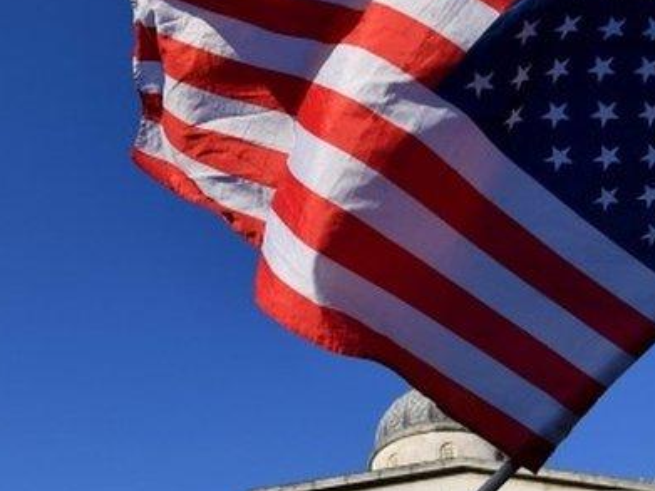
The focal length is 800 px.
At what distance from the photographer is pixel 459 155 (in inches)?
159

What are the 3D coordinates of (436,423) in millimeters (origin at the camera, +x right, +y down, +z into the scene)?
(5607, 9055, 40069)

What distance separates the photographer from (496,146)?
408cm

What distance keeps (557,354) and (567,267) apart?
0.46 m

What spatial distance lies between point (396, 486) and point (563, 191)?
3075cm

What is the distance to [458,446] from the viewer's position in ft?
127

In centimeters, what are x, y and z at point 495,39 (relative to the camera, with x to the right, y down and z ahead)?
(85, -104, 402)

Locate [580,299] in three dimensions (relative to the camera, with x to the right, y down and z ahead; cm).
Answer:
(132, 28, 408)

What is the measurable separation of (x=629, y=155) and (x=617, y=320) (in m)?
0.89

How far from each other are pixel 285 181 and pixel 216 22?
90cm

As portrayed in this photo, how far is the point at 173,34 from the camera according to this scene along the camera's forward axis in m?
4.32

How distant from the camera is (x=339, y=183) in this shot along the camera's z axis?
157 inches

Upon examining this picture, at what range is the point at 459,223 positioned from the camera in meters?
4.07

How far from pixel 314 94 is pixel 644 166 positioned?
70.5 inches

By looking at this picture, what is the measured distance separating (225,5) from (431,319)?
1.95m

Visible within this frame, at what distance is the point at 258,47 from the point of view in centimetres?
431

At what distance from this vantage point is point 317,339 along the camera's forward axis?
4.01 m

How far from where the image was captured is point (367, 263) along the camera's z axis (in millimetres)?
4029
